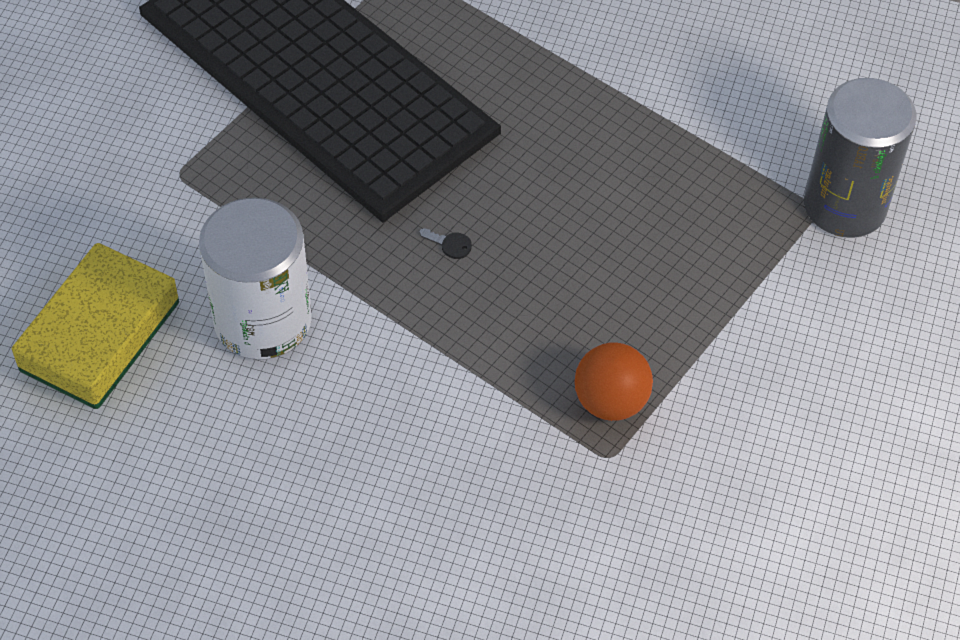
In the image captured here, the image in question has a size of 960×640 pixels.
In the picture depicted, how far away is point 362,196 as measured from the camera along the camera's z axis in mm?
1516

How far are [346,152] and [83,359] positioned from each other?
0.901 feet

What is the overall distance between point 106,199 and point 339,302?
21.1 cm

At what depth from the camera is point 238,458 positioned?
1401 millimetres

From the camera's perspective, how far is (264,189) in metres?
1.535

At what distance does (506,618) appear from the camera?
1.334 m

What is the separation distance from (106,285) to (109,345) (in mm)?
54

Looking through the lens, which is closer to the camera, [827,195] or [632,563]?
[632,563]

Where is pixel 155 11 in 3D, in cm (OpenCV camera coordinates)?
(-27.1, -25.8, 161.9)

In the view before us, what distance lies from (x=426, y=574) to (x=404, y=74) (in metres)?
0.442

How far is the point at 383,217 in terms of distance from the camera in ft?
4.956

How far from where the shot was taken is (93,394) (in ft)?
4.607

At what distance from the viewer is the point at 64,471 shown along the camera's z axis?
1.393 meters

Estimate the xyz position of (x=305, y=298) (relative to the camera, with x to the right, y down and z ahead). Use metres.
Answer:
(-0.128, -0.016, 1.423)

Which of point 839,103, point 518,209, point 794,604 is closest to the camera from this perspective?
point 794,604

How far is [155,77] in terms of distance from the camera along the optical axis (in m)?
1.598

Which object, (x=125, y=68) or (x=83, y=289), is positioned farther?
(x=125, y=68)
